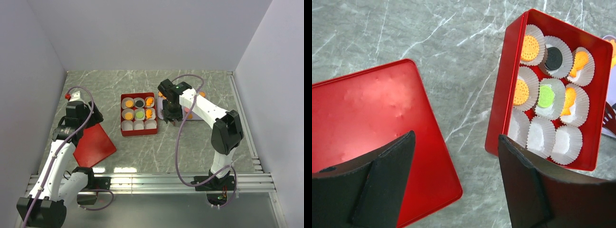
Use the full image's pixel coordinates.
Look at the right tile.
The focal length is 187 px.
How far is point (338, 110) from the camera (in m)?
0.269
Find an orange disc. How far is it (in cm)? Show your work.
Pixel: (521, 92)
Edges: (519, 105), (523, 80)
Apparent size = √((523 − 519)² + (105 − 80)²) = 25 px
Real size ≈ 4.6 cm
Distance = focal length × real size / apparent size = 187 × 4.6 / 25 = 34.4 cm
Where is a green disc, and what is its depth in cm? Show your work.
Pixel: (546, 98)
Edges: (544, 107), (548, 85)
Apparent size = √((548 − 544)² + (107 − 85)²) = 22 px
Real size ≈ 4.5 cm
Distance = focal length × real size / apparent size = 187 × 4.5 / 22 = 38.2 cm
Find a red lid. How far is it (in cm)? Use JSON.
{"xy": [374, 123], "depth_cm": 28.3}
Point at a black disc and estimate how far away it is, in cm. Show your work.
Pixel: (554, 57)
Edges: (551, 70), (556, 48)
Apparent size = √((556 − 551)² + (70 − 48)²) = 23 px
Real size ≈ 4.6 cm
Distance = focal length × real size / apparent size = 187 × 4.6 / 23 = 37.4 cm
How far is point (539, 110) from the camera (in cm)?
37.2
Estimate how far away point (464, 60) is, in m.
0.327
